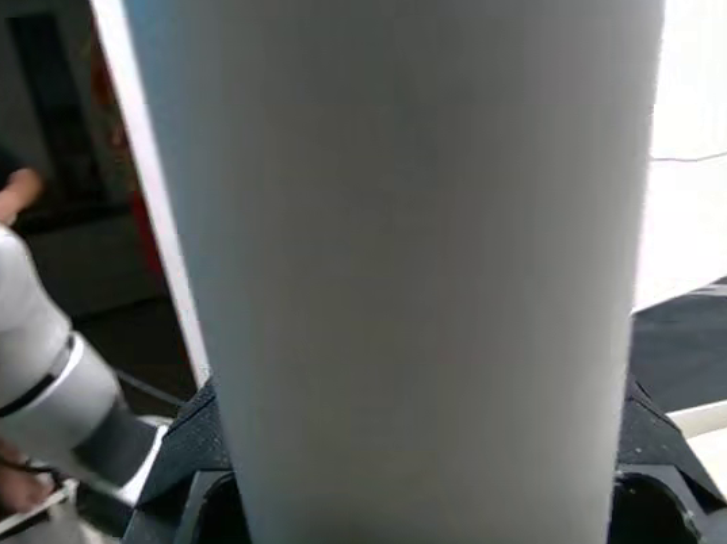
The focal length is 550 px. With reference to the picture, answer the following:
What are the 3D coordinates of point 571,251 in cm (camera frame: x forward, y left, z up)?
(4.6, -1.8, 0.2)

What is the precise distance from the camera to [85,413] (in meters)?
0.311

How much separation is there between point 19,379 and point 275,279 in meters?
0.298

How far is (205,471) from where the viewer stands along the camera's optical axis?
2.54 inches

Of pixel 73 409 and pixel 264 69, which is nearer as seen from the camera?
pixel 264 69

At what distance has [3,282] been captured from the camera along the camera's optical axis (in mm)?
261

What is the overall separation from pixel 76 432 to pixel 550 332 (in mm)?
329

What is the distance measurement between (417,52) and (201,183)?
0.022 meters

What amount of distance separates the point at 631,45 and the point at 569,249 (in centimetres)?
1.7

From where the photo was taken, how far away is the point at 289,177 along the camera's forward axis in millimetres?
43

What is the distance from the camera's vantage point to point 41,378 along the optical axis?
0.292 metres

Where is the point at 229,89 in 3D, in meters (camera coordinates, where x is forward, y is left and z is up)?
(0.042, 0.010, 0.014)

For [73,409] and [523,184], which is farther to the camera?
[73,409]

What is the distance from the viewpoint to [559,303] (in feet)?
0.159

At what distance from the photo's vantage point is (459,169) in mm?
42

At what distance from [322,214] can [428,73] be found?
14 mm

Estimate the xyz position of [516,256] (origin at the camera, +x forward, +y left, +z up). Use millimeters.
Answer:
(45, -13, 1)

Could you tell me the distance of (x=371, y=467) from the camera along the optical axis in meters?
0.056

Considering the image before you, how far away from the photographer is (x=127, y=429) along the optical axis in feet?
1.085

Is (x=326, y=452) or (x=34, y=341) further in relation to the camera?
(x=34, y=341)
